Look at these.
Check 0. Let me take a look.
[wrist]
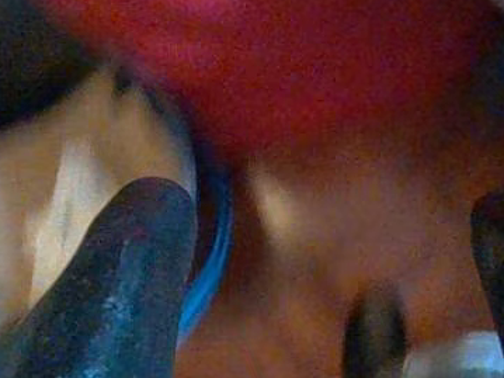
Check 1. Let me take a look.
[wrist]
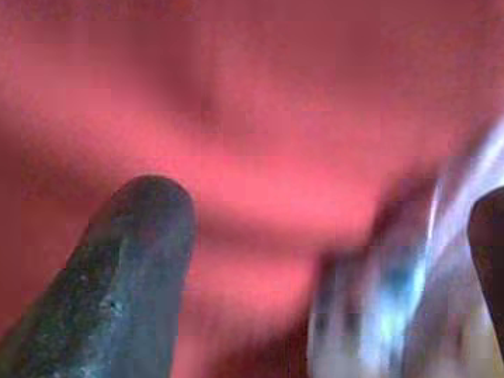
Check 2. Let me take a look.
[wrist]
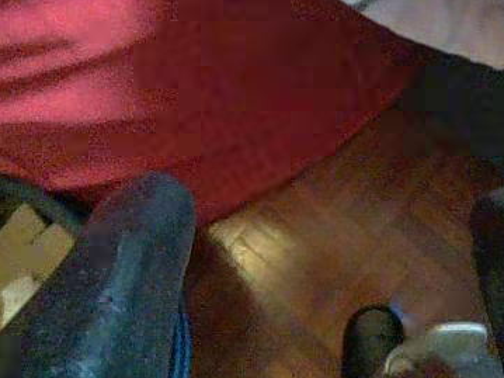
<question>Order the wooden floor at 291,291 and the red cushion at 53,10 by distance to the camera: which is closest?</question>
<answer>red cushion</answer>
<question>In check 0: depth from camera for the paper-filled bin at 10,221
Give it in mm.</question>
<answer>474</answer>
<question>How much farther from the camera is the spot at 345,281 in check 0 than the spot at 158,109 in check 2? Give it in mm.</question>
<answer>314</answer>
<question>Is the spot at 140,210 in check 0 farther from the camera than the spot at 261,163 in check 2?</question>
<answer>No</answer>
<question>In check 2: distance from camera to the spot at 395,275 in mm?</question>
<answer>615</answer>
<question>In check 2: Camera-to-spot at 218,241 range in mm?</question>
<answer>646</answer>
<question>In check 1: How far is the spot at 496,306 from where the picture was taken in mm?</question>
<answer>92</answer>
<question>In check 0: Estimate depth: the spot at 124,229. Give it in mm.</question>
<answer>80</answer>
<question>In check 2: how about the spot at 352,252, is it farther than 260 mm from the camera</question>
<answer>Yes</answer>
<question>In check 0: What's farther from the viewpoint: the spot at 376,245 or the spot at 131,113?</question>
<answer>spot at 376,245</answer>
